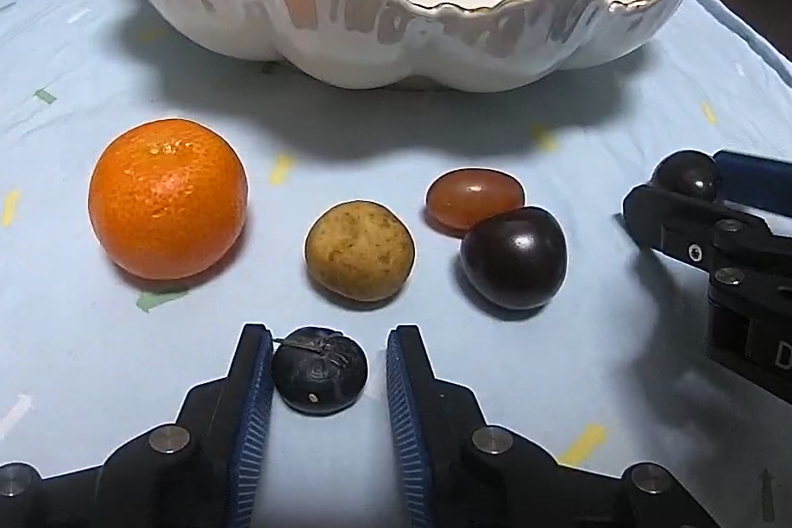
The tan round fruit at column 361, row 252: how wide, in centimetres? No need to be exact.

That'd be about 3 cm.

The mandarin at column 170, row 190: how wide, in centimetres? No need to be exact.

That'd be about 4 cm.

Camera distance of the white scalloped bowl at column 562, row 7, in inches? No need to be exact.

Roughly 5 in from the viewpoint.

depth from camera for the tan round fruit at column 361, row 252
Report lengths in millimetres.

Roughly 127 mm from the viewpoint.

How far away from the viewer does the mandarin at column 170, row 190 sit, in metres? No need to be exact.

Maybe 0.13 m.

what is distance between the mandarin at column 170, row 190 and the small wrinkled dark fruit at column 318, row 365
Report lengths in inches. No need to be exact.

The distance is about 2 in.

